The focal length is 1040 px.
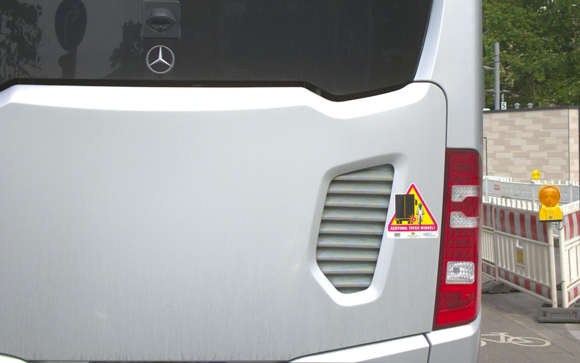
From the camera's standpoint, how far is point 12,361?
3.80 metres

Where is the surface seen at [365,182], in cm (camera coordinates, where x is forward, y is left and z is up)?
(385, -29, -2)

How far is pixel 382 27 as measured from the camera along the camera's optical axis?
3.86m

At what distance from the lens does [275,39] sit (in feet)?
12.5

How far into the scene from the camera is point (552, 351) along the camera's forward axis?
8.51 meters

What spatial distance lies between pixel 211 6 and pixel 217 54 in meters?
0.19

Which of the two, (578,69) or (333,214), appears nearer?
(333,214)

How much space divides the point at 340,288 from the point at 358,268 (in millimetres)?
103

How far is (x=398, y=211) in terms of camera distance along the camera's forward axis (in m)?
3.84

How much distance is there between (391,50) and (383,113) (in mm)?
235

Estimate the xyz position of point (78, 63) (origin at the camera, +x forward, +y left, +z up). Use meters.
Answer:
(3.76, 0.76, 0.41)

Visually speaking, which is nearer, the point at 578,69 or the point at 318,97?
the point at 318,97

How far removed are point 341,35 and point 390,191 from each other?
60cm

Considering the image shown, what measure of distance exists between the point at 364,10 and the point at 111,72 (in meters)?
0.96

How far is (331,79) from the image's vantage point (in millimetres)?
3791

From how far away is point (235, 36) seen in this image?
151 inches

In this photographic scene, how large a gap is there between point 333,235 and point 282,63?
659mm

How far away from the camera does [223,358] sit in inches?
150

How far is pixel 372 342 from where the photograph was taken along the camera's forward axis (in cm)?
387

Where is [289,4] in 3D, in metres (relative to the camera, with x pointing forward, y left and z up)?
(3.73, -0.01, 0.62)

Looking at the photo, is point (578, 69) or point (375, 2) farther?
point (578, 69)
